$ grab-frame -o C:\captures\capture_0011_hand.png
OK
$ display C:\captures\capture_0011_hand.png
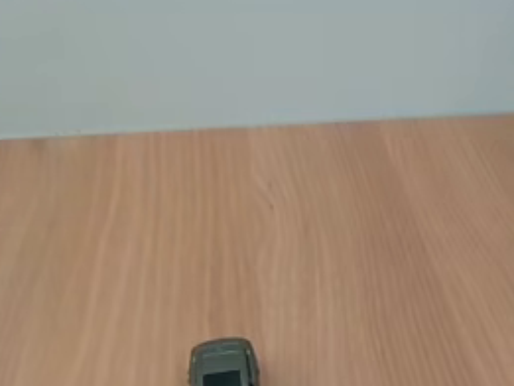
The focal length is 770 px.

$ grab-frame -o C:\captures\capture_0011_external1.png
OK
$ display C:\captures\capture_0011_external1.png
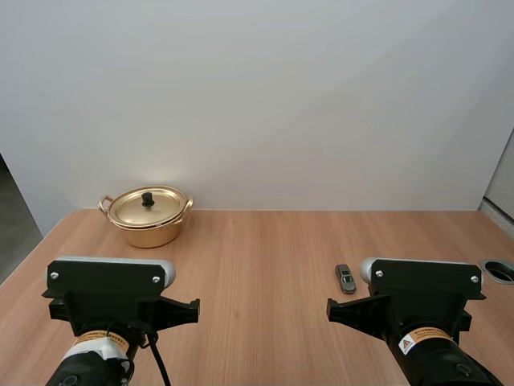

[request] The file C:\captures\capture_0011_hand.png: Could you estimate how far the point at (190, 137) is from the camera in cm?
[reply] 48.0
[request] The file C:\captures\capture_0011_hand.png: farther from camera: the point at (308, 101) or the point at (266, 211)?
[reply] point at (308, 101)
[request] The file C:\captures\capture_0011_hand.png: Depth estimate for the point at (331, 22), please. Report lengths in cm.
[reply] 45.8
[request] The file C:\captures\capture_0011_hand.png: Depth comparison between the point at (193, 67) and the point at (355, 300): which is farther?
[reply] point at (193, 67)
